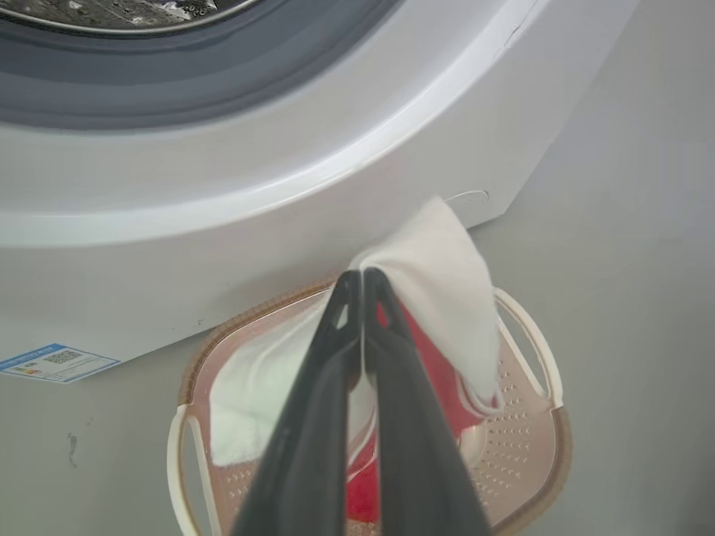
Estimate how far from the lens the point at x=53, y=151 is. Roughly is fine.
21cm

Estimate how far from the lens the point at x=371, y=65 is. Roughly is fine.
23cm

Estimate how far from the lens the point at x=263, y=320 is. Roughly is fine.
36cm

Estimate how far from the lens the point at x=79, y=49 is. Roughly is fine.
22cm

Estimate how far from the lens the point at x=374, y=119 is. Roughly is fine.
28cm

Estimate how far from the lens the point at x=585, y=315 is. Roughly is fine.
49cm

